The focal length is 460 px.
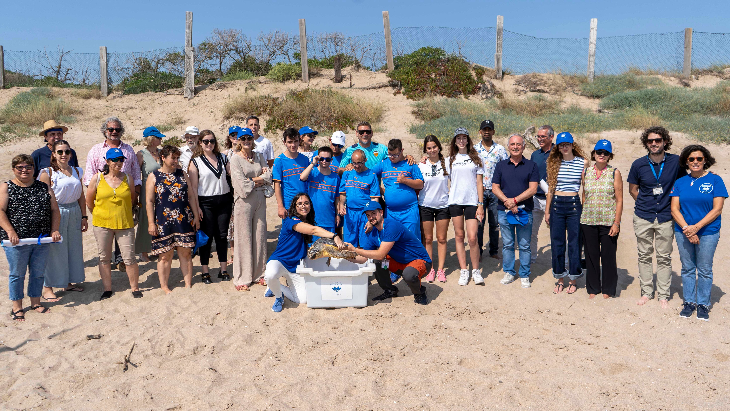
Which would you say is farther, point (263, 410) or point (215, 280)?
point (215, 280)

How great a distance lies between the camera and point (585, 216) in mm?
5043

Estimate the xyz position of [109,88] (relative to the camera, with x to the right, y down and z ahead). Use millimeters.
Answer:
(-9245, -4222, 16578)

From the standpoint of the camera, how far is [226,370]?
152 inches

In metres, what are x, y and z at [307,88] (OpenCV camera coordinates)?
(-1.75, -3.59, 14.05)

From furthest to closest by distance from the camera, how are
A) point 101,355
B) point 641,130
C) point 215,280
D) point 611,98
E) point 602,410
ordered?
point 611,98, point 641,130, point 215,280, point 101,355, point 602,410

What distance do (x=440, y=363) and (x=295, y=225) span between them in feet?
6.81

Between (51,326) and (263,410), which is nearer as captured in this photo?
(263,410)

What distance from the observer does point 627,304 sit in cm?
498

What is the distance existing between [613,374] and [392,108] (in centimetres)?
1075

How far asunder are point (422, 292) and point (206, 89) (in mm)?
13367

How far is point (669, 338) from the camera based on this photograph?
4285 millimetres

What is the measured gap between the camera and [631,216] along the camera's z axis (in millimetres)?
7773

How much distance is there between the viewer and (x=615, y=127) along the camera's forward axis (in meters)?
11.0

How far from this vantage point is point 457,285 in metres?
5.66

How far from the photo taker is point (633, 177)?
490cm

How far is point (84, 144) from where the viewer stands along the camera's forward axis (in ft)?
40.5

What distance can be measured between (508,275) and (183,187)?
4.01m

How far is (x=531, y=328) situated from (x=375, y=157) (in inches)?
106

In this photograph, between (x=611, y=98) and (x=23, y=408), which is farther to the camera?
(x=611, y=98)

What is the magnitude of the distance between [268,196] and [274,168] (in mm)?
387

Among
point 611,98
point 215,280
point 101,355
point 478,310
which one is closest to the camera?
point 101,355

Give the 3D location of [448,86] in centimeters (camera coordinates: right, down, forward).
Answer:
(268, -381, 1464)
